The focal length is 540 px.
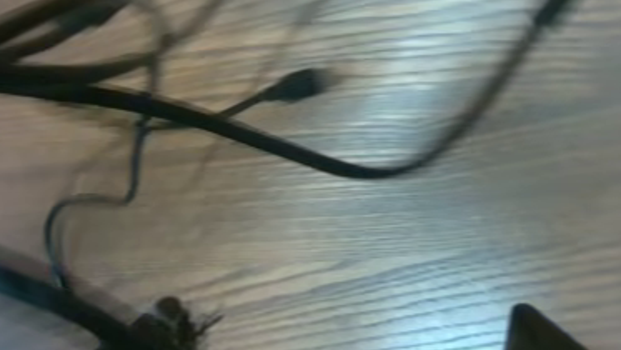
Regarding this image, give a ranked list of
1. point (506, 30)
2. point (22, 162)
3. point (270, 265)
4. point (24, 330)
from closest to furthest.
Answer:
point (506, 30) < point (270, 265) < point (22, 162) < point (24, 330)

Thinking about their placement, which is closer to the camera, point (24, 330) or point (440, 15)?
point (440, 15)

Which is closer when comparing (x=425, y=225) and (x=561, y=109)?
(x=561, y=109)

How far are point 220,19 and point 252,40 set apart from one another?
2.6 centimetres

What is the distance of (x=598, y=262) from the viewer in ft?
1.08

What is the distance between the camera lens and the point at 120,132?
1.309 feet

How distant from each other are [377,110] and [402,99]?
0.02m

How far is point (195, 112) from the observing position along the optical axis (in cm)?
38.0

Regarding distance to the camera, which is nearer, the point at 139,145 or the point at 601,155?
the point at 601,155

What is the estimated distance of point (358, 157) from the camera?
14.02 inches

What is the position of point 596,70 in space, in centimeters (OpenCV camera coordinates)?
(17.1, -6.2, 30.5)

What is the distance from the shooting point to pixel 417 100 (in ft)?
1.11

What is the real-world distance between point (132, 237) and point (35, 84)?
0.13 m

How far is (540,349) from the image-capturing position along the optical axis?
7.6 cm

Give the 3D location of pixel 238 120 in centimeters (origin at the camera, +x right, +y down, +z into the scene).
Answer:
(-4.8, -3.7, 37.3)

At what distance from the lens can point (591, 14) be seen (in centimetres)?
29.8

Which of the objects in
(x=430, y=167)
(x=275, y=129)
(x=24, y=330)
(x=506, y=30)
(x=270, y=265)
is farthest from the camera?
(x=24, y=330)

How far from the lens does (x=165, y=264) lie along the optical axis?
0.41 m

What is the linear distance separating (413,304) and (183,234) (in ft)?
0.56

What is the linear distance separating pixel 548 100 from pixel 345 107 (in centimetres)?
12.7

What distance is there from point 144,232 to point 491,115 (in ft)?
0.85

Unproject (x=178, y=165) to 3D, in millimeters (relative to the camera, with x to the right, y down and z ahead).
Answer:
(-92, -7, 392)

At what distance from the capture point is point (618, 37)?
29.7 centimetres
